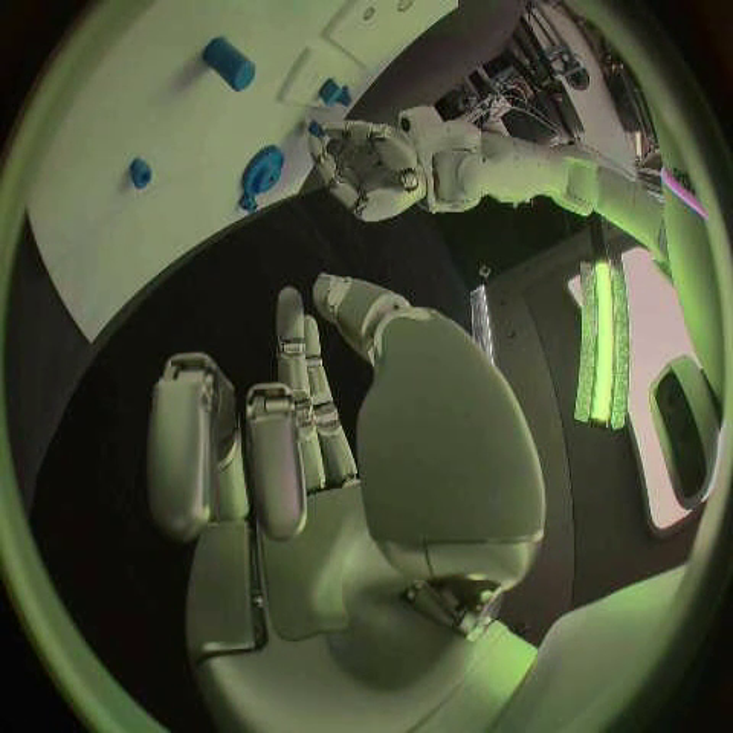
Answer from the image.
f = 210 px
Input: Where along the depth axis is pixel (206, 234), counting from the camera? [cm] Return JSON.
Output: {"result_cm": 19.9}
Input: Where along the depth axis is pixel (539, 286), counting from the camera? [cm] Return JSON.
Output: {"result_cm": 183.0}
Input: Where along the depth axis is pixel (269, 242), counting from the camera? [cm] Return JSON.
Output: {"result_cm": 31.8}
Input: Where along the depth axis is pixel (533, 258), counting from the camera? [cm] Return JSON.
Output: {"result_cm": 202.2}
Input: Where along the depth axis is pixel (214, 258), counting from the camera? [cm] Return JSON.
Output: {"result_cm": 23.5}
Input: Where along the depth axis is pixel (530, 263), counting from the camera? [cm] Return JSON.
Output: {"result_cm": 205.7}
